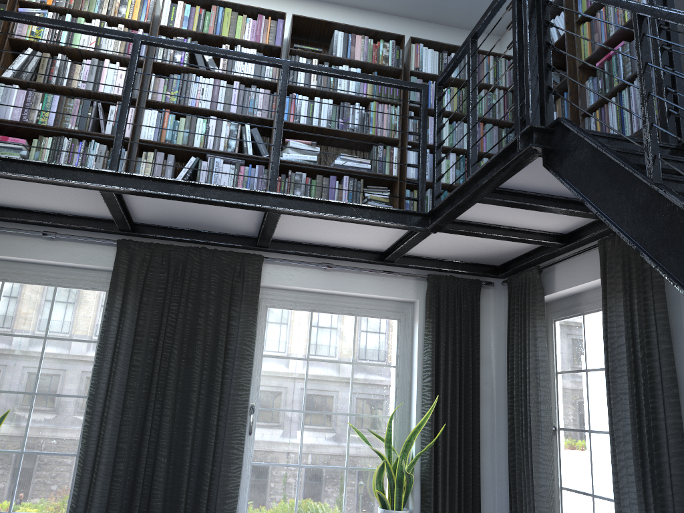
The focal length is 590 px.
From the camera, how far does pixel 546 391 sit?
356 centimetres

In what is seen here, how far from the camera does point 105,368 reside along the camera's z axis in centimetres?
358

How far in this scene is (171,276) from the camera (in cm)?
378

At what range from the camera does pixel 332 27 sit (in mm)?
4407

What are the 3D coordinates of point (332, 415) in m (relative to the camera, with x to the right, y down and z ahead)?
(-0.06, 1.24, 4.01)

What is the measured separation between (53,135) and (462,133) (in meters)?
2.80

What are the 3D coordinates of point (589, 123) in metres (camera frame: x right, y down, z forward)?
(1.29, -0.57, 3.09)

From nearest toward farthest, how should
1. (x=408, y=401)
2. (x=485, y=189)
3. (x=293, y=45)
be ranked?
(x=485, y=189)
(x=408, y=401)
(x=293, y=45)

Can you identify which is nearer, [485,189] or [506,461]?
[485,189]

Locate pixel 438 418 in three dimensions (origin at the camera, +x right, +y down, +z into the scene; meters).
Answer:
(0.63, 1.22, 3.88)

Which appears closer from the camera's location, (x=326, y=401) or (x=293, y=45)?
(x=326, y=401)

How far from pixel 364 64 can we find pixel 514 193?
189 centimetres

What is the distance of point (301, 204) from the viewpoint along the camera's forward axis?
3239 mm

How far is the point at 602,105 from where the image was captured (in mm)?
3030

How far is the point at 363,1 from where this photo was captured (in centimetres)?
469

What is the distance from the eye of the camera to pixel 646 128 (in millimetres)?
1755

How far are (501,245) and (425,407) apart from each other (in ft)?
3.88

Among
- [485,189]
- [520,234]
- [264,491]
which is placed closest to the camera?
[485,189]

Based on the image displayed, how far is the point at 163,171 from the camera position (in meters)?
3.80

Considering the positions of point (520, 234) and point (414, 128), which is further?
point (414, 128)

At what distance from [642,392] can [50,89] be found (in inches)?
150

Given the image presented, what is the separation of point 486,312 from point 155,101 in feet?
8.94

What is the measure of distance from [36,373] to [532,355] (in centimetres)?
309
